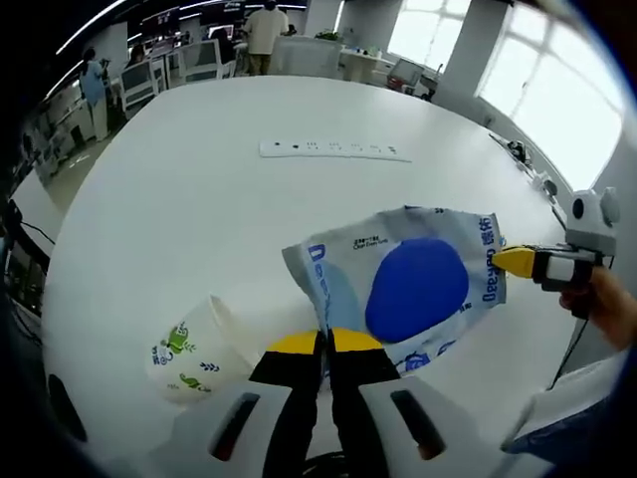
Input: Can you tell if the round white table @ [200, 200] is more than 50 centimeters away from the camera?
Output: No
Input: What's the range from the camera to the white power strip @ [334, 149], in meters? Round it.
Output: Approximately 0.34 meters
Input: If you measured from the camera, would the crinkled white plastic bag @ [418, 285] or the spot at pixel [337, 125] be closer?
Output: The crinkled white plastic bag @ [418, 285]
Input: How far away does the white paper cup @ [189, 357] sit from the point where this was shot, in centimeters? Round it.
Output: Approximately 9 centimeters
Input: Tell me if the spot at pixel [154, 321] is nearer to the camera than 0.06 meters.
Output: No
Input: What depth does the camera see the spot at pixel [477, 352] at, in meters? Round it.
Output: Approximately 0.18 meters
